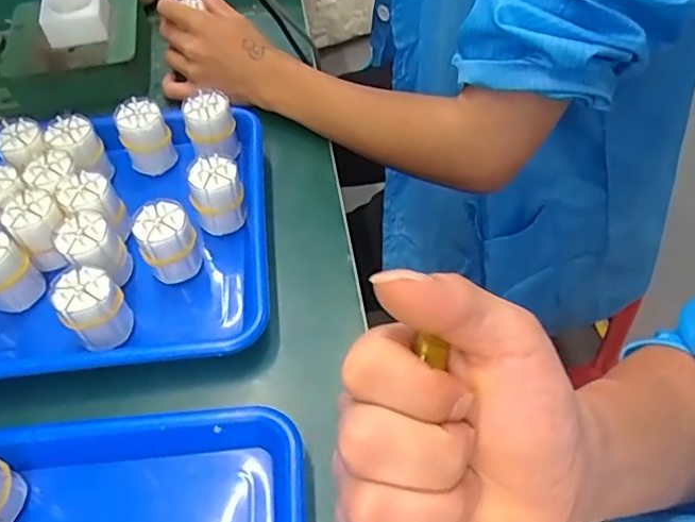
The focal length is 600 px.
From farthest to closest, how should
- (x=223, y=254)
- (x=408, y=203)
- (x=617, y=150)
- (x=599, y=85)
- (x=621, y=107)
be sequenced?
(x=408, y=203) → (x=617, y=150) → (x=621, y=107) → (x=223, y=254) → (x=599, y=85)

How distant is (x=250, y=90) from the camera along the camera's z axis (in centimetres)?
56.1

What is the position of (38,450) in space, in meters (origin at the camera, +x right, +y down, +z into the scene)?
(-0.193, 0.118, 0.379)

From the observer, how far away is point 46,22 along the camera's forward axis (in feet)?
1.853

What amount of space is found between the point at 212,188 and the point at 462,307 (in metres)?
0.297

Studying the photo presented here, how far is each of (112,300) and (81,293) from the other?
0.021 metres

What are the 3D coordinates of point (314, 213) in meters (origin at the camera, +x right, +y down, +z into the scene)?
(-0.029, -0.042, 0.516)

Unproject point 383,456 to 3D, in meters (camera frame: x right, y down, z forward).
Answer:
(0.011, 0.060, 0.186)

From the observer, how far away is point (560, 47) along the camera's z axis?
395 millimetres

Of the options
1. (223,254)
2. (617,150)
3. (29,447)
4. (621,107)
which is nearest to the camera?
(29,447)

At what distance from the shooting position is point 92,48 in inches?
22.65

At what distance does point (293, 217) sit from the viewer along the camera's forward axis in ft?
1.713

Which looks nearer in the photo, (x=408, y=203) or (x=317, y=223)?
(x=317, y=223)

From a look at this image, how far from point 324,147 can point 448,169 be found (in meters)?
0.121

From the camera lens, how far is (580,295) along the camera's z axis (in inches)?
31.28

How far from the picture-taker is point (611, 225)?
0.695 m

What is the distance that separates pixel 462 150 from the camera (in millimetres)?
486

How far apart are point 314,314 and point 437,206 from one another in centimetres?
27.0

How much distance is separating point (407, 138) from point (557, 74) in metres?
0.136

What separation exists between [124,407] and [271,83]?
30.7cm

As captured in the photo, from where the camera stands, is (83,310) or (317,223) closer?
(83,310)

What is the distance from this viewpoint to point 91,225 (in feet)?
1.406

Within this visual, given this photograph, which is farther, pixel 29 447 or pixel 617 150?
pixel 617 150
